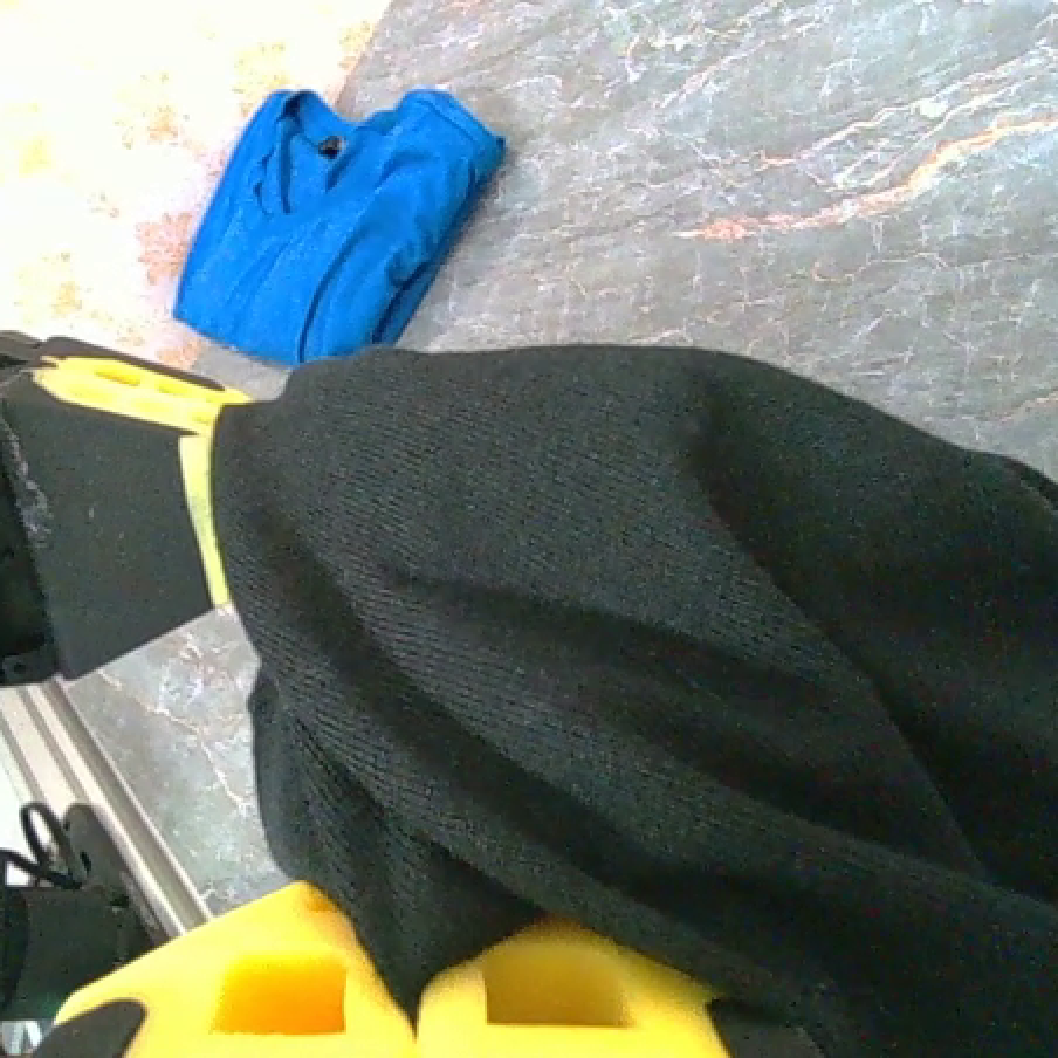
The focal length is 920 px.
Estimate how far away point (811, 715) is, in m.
0.078
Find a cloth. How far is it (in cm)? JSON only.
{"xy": [663, 649], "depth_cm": 7.9}
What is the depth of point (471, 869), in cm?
7.0
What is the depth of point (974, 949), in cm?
7.4
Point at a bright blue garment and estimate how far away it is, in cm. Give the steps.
Pixel: (335, 216)
Endpoints: (253, 354), (394, 108)
Span in the image = √((394 − 253)² + (354 − 108)²) = 284 px
Actual span ≈ 16.7 cm
Distance from the camera = focal length × actual span / span in the image = 920 × 16.7 / 284 = 54.1 cm
